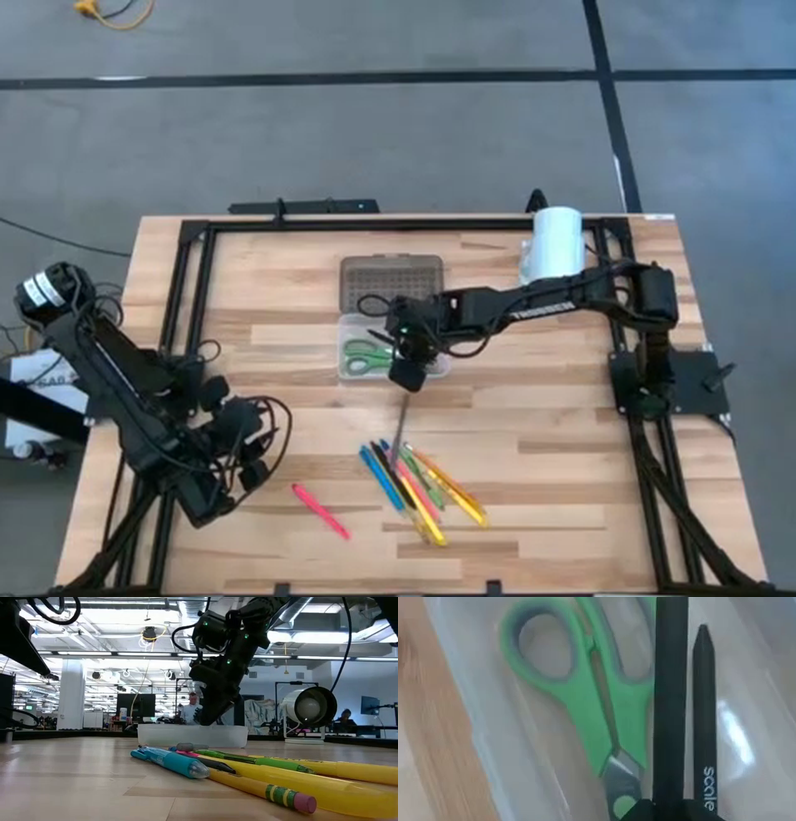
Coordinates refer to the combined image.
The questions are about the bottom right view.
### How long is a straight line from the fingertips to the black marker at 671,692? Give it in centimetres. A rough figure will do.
4

